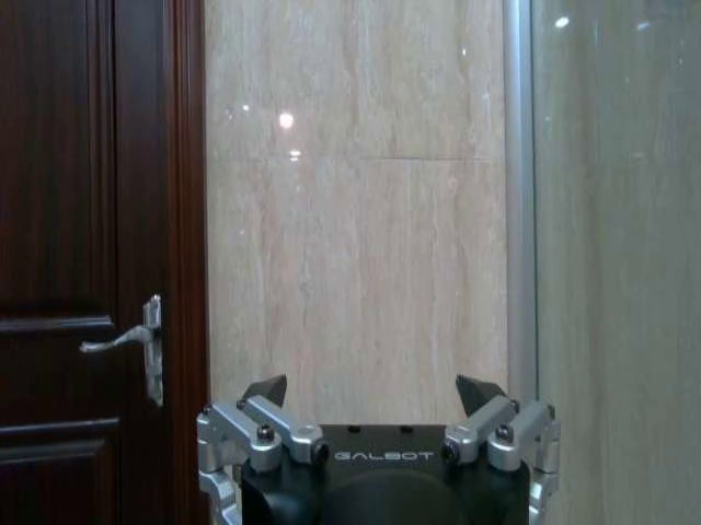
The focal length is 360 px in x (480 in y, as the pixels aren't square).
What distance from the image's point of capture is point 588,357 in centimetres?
64.1

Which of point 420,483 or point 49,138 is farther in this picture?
point 49,138

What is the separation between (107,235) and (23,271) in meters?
0.145

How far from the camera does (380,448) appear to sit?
13.3 cm

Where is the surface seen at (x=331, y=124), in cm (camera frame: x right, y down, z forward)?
(-3.8, -17.7, 58.6)

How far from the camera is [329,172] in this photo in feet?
1.920

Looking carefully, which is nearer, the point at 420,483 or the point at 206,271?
the point at 420,483

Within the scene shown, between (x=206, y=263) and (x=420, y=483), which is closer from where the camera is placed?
(x=420, y=483)

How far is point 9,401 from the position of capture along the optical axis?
2.013 feet

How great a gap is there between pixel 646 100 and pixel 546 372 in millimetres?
428

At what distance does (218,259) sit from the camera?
56.2 centimetres

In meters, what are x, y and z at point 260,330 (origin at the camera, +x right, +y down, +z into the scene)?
(-0.151, 0.077, 0.571)

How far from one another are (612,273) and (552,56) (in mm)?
315

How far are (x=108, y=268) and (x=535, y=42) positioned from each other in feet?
2.630

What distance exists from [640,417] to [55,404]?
3.502ft

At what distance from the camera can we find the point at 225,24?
566mm

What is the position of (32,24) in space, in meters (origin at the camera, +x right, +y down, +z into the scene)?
(-0.563, -0.317, 0.620)

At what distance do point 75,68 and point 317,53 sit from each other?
43.7cm

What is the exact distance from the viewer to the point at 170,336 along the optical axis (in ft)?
1.788

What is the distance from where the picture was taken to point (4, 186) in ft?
2.011

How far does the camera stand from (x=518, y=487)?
0.126 meters
